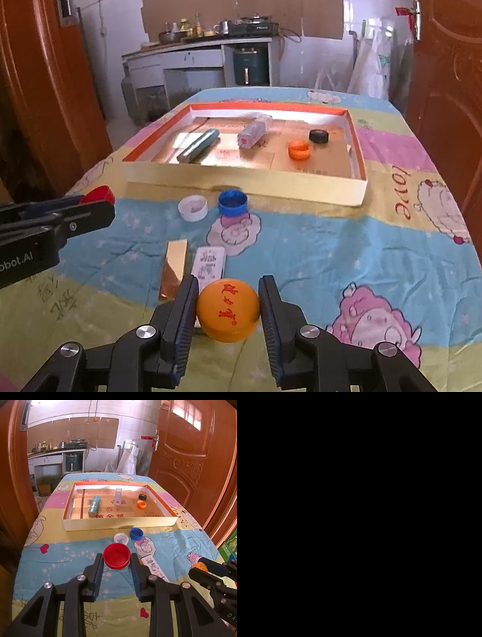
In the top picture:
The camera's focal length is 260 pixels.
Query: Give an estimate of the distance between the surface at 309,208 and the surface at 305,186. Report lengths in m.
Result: 0.02 meters
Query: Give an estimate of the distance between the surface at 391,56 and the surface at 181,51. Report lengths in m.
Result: 1.41 meters
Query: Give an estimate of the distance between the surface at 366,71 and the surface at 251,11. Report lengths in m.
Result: 1.16 meters
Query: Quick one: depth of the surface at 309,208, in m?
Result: 0.26 meters
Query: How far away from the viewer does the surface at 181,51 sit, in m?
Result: 1.62 meters
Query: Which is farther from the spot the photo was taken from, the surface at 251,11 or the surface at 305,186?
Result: The surface at 251,11
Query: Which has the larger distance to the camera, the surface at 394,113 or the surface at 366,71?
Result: The surface at 366,71
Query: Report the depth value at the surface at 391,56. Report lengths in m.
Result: 1.21 meters
